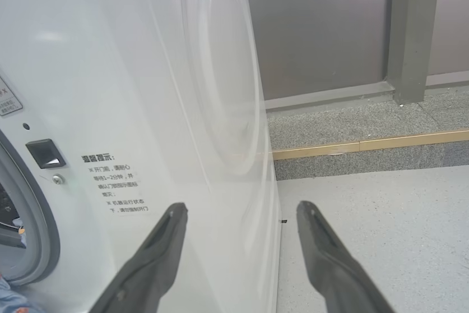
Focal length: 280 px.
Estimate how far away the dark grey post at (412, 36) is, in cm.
82.0
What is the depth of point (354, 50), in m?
0.946
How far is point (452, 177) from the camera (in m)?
0.785
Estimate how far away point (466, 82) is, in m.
0.931
